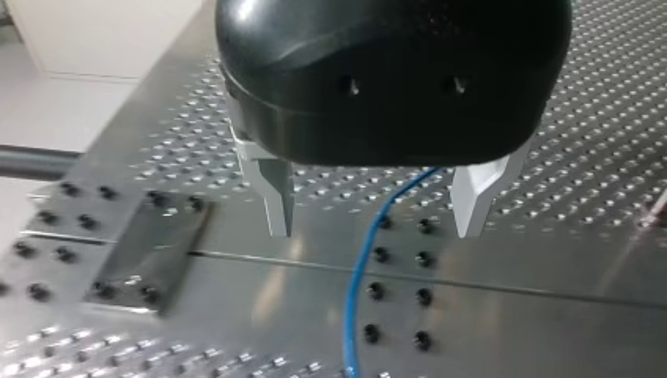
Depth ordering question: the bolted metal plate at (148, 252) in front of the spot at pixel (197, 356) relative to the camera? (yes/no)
no
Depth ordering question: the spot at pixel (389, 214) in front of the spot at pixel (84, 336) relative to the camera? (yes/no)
no
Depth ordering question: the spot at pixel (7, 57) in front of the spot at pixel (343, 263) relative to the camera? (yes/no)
no
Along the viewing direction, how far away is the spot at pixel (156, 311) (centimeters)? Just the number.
29.1
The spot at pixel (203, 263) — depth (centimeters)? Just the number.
32.1
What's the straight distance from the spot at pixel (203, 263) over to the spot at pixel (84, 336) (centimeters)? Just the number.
8.0
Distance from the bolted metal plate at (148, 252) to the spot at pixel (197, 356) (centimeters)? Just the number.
8.5
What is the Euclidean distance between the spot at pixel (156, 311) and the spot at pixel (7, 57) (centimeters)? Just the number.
201.9
